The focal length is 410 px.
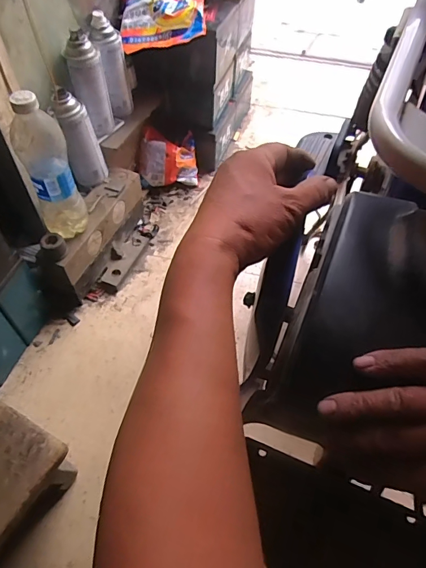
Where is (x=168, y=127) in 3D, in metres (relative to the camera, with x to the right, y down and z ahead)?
(-0.097, -0.341, 0.886)

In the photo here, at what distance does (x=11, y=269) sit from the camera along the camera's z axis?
0.583 m

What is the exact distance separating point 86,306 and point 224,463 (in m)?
0.573

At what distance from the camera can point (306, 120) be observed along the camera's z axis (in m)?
1.107

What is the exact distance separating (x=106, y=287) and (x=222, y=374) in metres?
0.542

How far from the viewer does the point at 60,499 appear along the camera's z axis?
54.7cm

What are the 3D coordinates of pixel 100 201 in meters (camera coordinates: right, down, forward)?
(-0.196, -0.144, 0.711)

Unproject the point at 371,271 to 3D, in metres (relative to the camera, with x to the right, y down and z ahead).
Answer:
(0.117, -0.009, 0.301)

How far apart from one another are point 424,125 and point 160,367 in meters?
0.283

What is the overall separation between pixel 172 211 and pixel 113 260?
185mm

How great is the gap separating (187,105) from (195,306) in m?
0.728

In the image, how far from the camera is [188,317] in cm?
24.4

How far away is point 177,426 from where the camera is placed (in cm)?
20.9

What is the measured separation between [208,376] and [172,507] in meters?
0.067

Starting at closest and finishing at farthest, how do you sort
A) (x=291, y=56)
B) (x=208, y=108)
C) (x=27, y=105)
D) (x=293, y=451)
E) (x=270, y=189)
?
(x=270, y=189)
(x=293, y=451)
(x=27, y=105)
(x=208, y=108)
(x=291, y=56)

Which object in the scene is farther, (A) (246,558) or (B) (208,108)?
(B) (208,108)

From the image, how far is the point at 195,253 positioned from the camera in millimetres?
270

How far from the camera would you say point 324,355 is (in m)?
0.287

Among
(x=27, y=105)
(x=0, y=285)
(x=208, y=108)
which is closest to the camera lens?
(x=27, y=105)

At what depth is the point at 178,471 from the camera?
196 millimetres

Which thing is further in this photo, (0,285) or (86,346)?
(86,346)

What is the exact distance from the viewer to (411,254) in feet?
0.987
